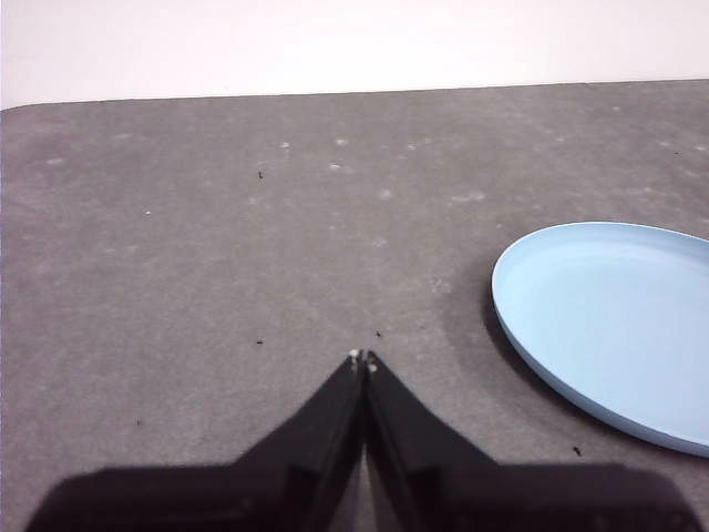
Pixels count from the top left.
**i need the depth for the plate @ column 612, row 326
In cm, please. No need to be exact.**
~32 cm.

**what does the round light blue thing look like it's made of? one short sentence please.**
it looks like it's made of smooth plastic.

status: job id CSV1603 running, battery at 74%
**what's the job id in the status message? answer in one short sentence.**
the job id is CSV1603.

**in the picture how much farther away the spot at pixel column 217, row 448 is than the spot at pixel column 133, row 499
In cm, please. No need to be exact.**
~19 cm.

**What's the depth of the spot at pixel column 368, row 172 in this frame (cm)? No need to be exact.**
~52 cm.

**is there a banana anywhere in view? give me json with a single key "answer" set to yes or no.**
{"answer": "no"}

**Is the spot at pixel column 28, row 338 more remote from the camera than the spot at pixel column 454, row 459? Yes or no?**
Yes.

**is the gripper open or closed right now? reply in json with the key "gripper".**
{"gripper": "closed"}

